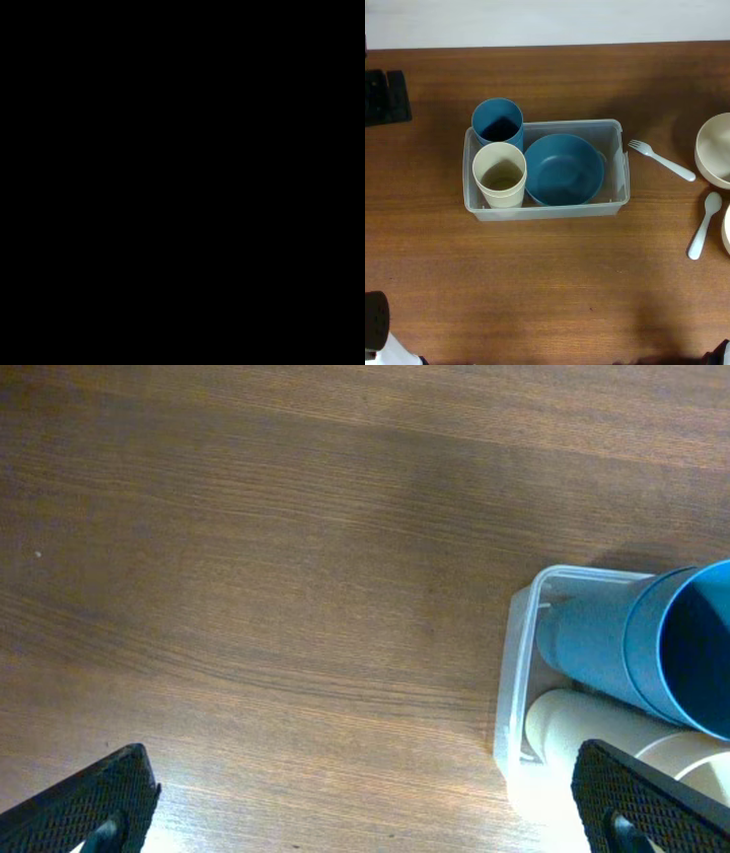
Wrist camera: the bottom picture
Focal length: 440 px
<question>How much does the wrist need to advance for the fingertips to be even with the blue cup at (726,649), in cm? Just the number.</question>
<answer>14.2</answer>
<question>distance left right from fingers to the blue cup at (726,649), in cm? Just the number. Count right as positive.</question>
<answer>20.4</answer>
